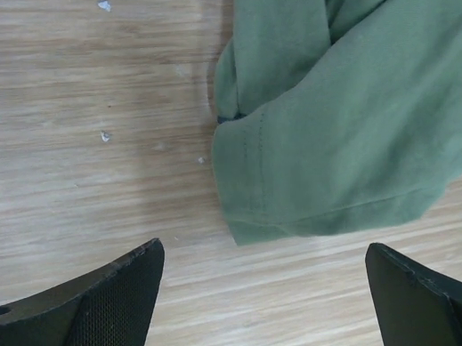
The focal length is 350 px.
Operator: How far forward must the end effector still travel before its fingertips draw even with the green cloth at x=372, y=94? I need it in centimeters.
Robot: around 5.0 cm
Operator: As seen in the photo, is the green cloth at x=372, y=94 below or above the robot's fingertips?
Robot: above
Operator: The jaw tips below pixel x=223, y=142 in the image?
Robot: yes
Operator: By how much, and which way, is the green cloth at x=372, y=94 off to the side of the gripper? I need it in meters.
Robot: right 0.045 m
